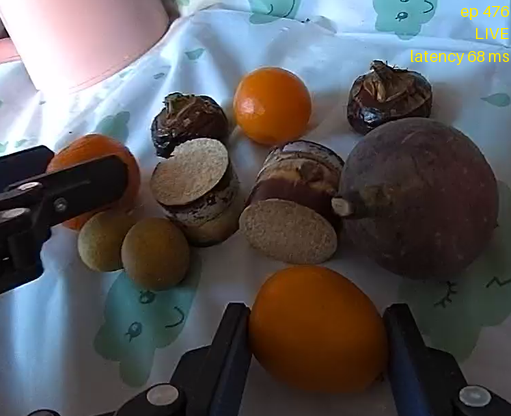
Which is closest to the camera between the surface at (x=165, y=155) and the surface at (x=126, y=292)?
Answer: The surface at (x=126, y=292) is closer to the camera.
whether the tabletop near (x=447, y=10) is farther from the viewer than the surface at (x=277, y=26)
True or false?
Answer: False
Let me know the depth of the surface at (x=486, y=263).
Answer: Depth: 0.125m.
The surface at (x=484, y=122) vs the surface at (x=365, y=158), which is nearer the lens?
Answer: It looks like the surface at (x=365, y=158) is nearer.
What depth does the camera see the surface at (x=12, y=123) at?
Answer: Estimated at 0.328m.
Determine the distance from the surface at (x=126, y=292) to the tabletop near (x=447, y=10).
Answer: About 0.237m.
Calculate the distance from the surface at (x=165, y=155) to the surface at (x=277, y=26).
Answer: Around 0.130m, point to point.
